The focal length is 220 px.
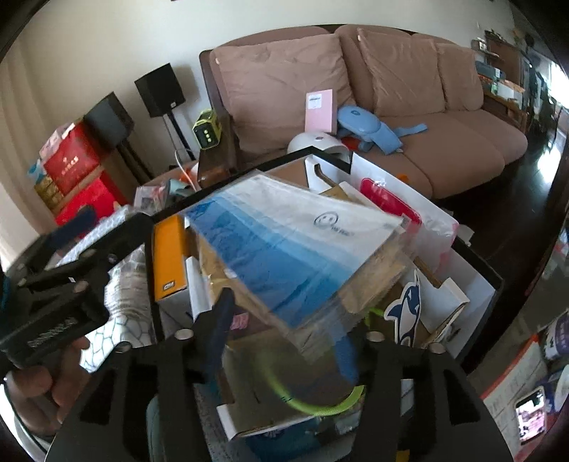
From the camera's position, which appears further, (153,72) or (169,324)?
(153,72)

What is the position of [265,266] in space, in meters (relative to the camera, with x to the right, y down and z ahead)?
(-0.009, 0.018, 0.129)

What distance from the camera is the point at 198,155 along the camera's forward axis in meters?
1.064

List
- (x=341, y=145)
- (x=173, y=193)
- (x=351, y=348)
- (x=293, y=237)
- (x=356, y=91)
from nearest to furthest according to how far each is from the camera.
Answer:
1. (x=351, y=348)
2. (x=293, y=237)
3. (x=341, y=145)
4. (x=173, y=193)
5. (x=356, y=91)

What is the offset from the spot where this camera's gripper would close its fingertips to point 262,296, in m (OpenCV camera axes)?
(-0.010, -0.004, -0.016)

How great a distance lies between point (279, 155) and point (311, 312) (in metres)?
0.731

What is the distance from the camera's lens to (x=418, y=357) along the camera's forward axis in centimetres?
6.2

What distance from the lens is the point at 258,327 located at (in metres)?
0.117

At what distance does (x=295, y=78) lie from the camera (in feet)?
2.260

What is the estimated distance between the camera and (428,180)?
592 millimetres

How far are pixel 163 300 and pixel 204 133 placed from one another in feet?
1.654

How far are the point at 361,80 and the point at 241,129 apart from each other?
2.039 feet

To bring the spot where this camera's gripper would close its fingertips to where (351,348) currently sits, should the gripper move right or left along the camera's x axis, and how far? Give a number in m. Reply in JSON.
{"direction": "right", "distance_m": 0.026}

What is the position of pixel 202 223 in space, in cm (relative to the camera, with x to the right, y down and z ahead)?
(-6.6, -1.1, 18.0)

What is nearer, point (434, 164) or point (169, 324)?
point (169, 324)

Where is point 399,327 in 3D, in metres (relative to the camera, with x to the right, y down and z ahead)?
(0.078, 0.059, 0.118)

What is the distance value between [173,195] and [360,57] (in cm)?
103.5

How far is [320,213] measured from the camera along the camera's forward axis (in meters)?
0.158

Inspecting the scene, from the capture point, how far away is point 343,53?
0.712 m

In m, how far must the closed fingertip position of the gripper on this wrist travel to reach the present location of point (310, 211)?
0.067

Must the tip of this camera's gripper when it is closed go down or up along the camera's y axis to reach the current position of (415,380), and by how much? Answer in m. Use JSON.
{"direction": "down", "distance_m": 0.020}

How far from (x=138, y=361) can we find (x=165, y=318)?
0.134 metres

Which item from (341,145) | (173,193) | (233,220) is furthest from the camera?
(173,193)

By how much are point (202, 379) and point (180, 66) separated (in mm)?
1210

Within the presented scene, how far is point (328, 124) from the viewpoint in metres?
0.673

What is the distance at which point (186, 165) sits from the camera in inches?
32.16

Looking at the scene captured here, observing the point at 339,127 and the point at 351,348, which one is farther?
the point at 339,127
